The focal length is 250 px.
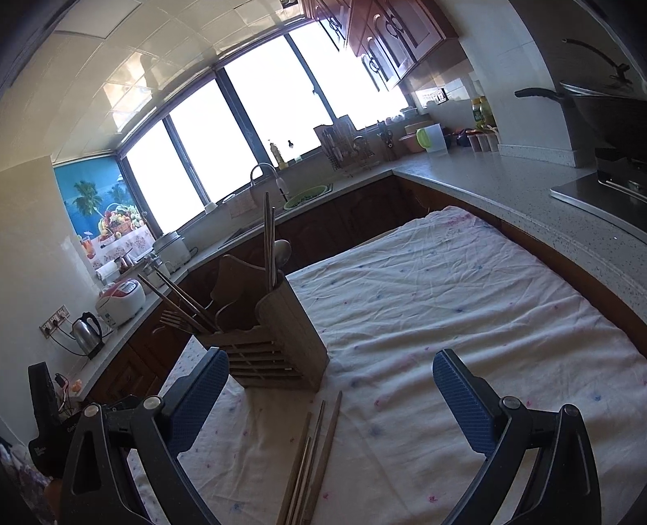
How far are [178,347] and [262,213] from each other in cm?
116.1

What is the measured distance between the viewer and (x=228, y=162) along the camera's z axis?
197.2 cm

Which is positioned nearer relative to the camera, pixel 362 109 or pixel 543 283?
pixel 543 283

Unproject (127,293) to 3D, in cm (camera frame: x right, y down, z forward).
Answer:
(-107.1, 15.1, 105.6)

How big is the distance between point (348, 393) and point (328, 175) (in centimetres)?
169.7

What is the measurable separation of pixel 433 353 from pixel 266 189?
5.937 feet

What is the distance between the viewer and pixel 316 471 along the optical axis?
7.18 inches

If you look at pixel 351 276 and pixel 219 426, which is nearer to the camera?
pixel 219 426

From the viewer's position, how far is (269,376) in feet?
0.99

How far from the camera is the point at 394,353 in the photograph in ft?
0.93

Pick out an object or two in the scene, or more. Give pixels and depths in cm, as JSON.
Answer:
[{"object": "fork", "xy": [175, 320], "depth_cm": 29.8}, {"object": "spoon", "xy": [282, 253], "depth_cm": 28.7}]

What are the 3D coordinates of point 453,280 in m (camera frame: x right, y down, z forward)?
(0.198, 0.026, 0.348)

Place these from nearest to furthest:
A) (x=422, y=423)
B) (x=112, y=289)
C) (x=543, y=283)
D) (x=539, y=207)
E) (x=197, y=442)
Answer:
(x=422, y=423), (x=543, y=283), (x=197, y=442), (x=539, y=207), (x=112, y=289)

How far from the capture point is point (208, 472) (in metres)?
0.21

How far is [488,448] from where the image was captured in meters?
0.05

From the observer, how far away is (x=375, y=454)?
179 mm

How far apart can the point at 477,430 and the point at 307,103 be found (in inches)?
85.51

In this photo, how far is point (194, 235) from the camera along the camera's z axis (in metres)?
2.04
